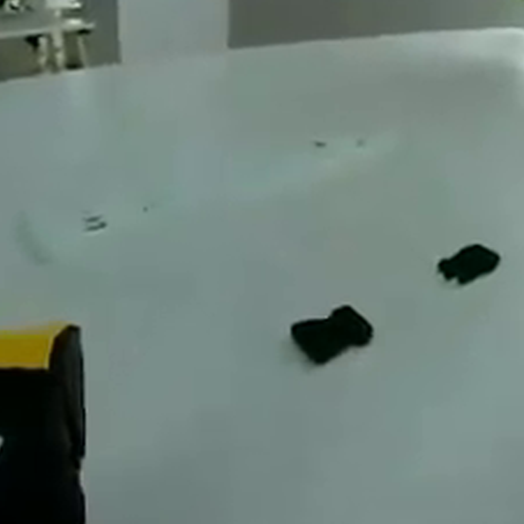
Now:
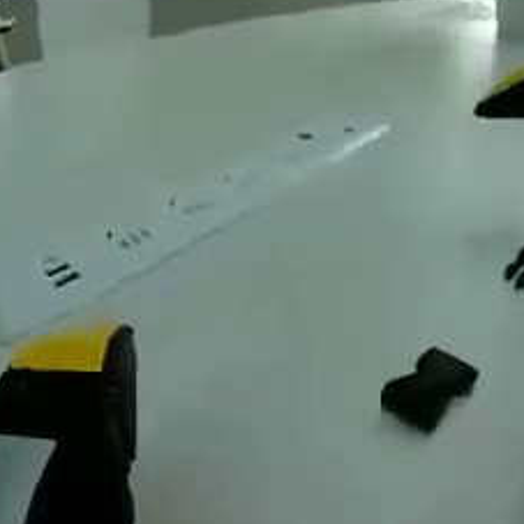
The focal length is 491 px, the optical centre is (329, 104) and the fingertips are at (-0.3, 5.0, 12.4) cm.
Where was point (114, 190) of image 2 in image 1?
[171, 190]
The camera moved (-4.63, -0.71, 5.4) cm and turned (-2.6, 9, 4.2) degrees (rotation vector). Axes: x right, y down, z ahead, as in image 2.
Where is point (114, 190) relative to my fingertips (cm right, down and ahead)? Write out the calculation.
Match in image 1: (171, 190)
Lens distortion: too large to triangulate
Depth ≈ 26.9 cm
Right of the camera ≈ -12.8 cm
Down from the camera ≈ 5.1 cm
Offset = (right, down, depth) − fingertips = (-12.8, 5.1, 26.9) − (-0.3, 5.0, 12.4) = (-12.5, 0.1, 14.5) cm
Between the fingers? no
